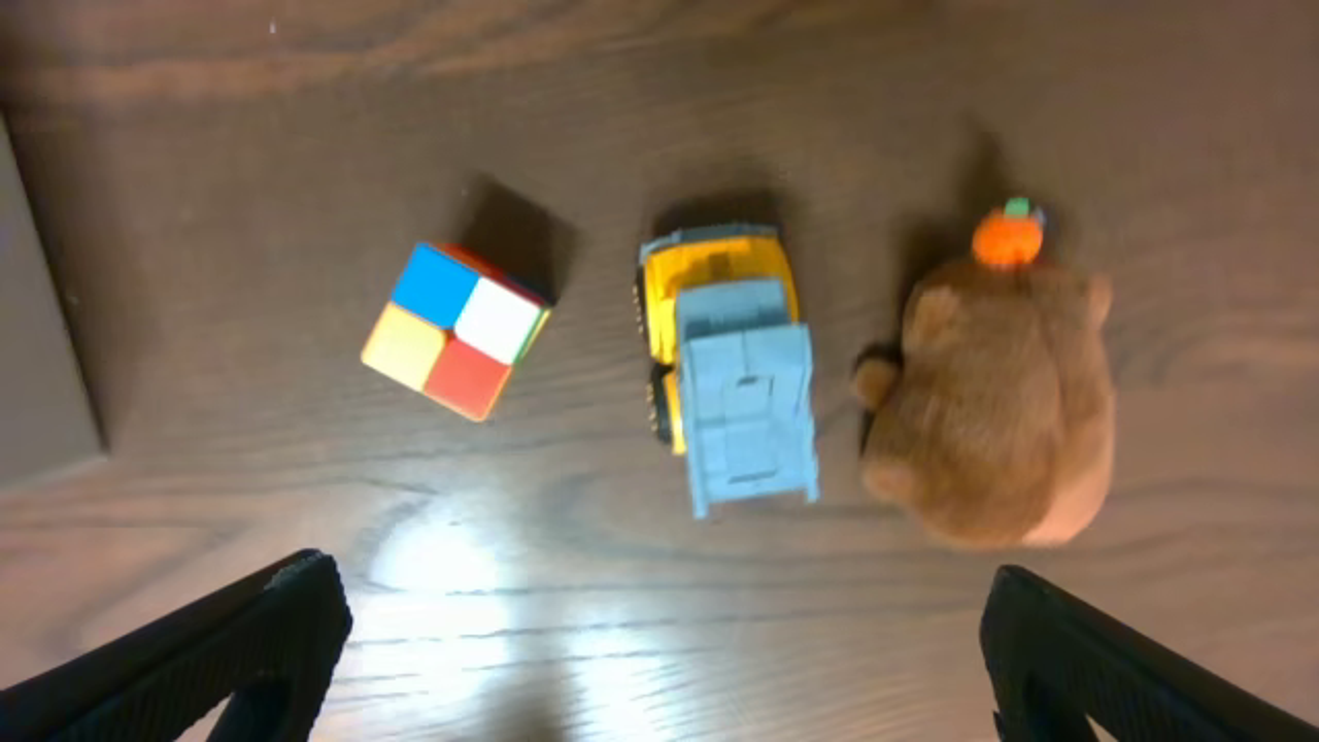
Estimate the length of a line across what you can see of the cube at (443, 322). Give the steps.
Actual span ≈ 4.9 cm
Edge pixels: (392, 296), (515, 359)
Span in the image = √((515 - 392)² + (359 - 296)²) = 138 px
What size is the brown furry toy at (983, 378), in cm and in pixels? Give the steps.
Actual span ≈ 12.1 cm
Edge pixels: (978, 229), (990, 546)
Span in the image = √((990 - 978)² + (546 - 229)²) = 317 px
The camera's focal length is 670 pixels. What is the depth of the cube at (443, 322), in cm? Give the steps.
Depth = focal length · actual span / span in the image = 670 · 4.9 / 138 = 23.8 cm
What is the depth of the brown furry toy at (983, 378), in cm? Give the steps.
Depth = focal length · actual span / span in the image = 670 · 12.1 / 317 = 25.6 cm
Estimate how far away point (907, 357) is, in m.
0.274
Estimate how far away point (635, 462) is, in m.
0.305
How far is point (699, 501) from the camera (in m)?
0.242
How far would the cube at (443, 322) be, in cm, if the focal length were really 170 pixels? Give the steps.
Depth = focal length · actual span / span in the image = 170 · 4.9 / 138 = 6.0 cm
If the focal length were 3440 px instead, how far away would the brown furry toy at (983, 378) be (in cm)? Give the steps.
Depth = focal length · actual span / span in the image = 3440 · 12.1 / 317 = 131.3 cm
